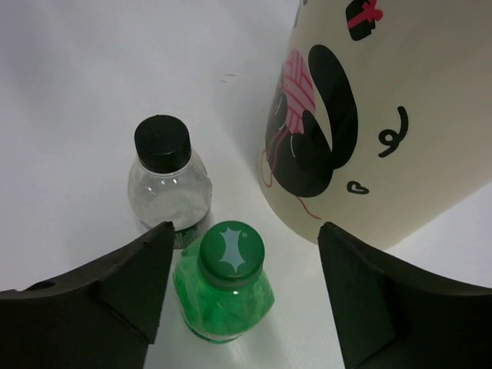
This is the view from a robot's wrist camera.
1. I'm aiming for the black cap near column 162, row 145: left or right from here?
left
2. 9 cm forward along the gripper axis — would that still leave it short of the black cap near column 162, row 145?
no
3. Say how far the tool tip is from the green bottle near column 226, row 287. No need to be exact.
3 cm
